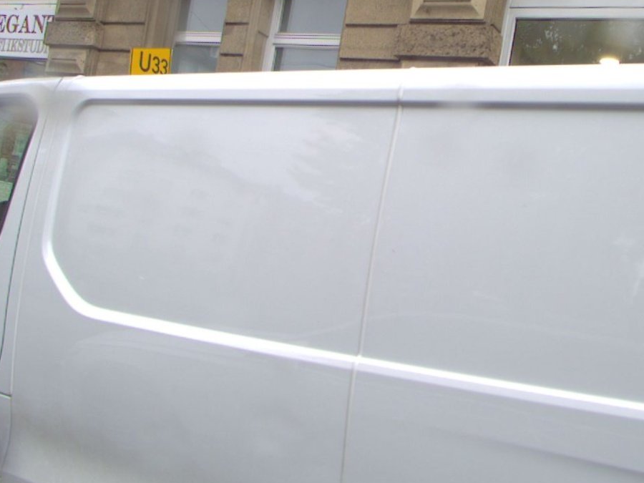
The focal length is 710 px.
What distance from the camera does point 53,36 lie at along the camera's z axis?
9554 mm

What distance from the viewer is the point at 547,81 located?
1.30 m

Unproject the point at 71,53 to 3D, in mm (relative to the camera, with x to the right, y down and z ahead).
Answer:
(-3166, -2319, 9385)

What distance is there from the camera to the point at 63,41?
31.1ft

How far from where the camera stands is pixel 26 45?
10.2 meters

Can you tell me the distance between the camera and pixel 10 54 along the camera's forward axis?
10.4 meters

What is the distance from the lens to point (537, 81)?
4.30ft

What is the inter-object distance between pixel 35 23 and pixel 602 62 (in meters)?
10.3

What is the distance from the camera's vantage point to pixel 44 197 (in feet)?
7.53

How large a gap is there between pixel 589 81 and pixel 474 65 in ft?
0.86

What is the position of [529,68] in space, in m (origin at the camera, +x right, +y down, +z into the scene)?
(0.41, -0.32, 1.35)

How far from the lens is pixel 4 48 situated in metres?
10.5

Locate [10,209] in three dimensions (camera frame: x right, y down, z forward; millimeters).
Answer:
(-974, -97, 2327)

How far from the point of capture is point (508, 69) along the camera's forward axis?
1384 millimetres
